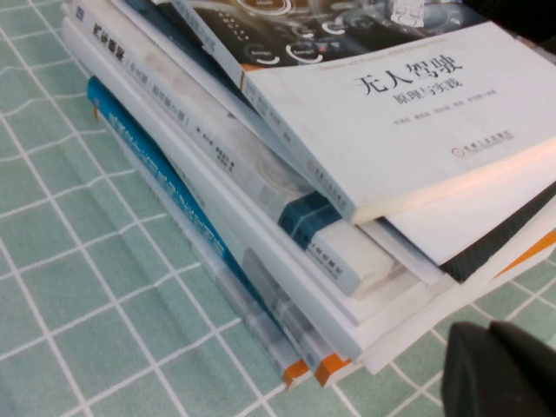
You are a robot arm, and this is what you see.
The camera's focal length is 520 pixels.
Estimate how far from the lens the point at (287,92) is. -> about 24.7 cm
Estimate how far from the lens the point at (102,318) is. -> about 28.2 cm
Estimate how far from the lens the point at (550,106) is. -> about 27.9 cm
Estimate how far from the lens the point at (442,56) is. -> about 29.3 cm
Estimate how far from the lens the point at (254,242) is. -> about 23.2 cm
